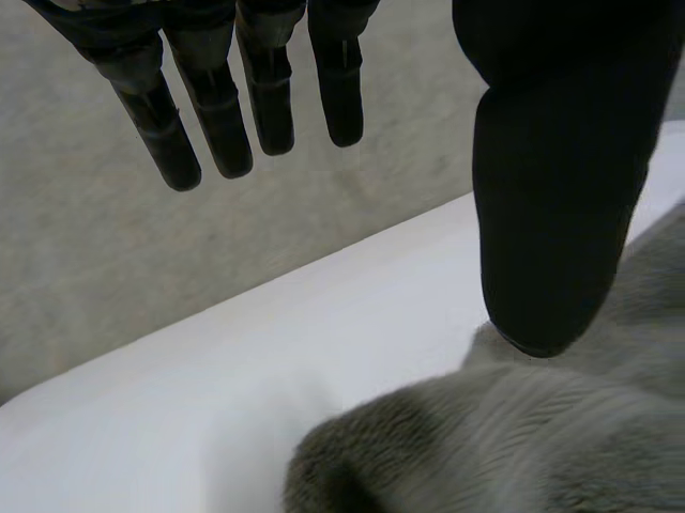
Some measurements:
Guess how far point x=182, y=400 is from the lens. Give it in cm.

Roughly 40.7 centimetres

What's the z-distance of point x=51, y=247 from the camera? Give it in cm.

Roughly 57.6 centimetres

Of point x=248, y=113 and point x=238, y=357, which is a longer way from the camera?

Point x=248, y=113

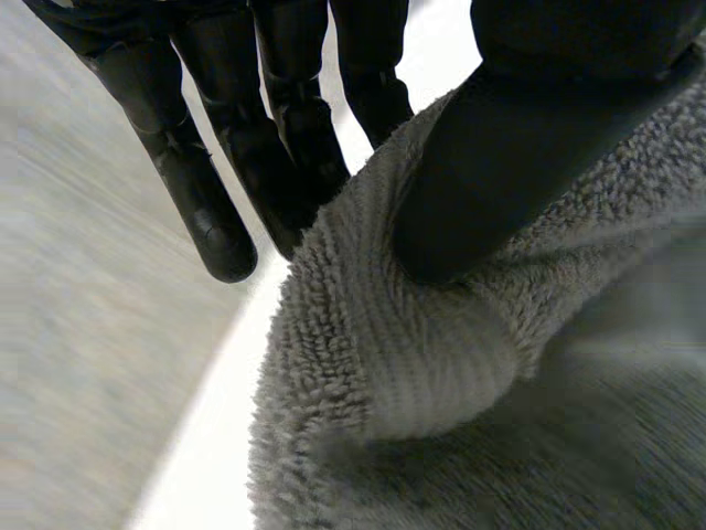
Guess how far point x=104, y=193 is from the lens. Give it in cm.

Roughly 56.4 centimetres

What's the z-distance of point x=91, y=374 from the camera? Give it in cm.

Roughly 51.8 centimetres

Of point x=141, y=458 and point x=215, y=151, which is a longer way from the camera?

Point x=215, y=151

